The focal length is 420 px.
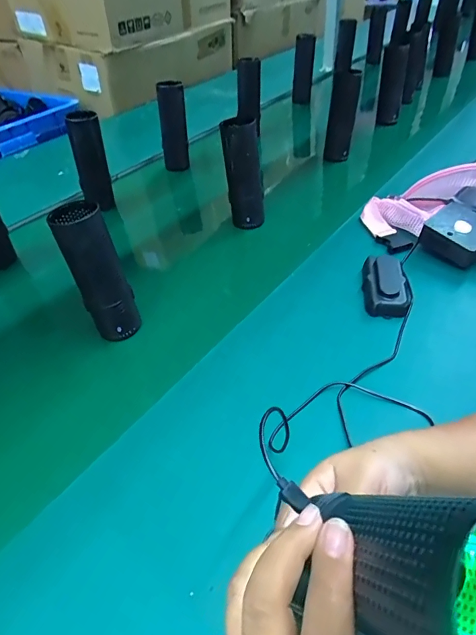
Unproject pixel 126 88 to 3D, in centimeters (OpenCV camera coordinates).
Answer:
(-31.4, -64.6, 117.9)

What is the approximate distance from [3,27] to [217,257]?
43.64 inches

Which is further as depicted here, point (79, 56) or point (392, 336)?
point (79, 56)

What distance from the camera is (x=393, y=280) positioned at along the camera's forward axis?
52.6 cm

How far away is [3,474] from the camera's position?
2.483 feet

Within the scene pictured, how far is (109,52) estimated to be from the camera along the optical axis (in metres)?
1.102

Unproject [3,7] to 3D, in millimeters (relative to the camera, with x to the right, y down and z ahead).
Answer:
(-658, -868, 1169)

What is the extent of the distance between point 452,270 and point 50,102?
121.3 centimetres

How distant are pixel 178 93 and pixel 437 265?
582 mm

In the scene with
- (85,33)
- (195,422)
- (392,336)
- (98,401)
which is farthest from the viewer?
(85,33)

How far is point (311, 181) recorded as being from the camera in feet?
3.902

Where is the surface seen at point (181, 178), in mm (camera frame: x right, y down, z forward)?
(-128, -313, 943)

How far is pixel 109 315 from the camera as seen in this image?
498 millimetres

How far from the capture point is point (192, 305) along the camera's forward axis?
76.5 cm

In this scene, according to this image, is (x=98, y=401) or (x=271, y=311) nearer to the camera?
(x=271, y=311)

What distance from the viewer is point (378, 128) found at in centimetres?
108.0

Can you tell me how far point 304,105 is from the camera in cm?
119.8

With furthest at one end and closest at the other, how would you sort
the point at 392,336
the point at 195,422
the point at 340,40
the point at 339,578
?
the point at 340,40, the point at 392,336, the point at 195,422, the point at 339,578

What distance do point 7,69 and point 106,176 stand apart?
934 millimetres

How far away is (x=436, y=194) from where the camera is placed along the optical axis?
652 millimetres

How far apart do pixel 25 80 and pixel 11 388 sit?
108.1 centimetres

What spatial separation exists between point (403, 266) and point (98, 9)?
1017 mm

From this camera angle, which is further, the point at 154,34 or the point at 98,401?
the point at 154,34
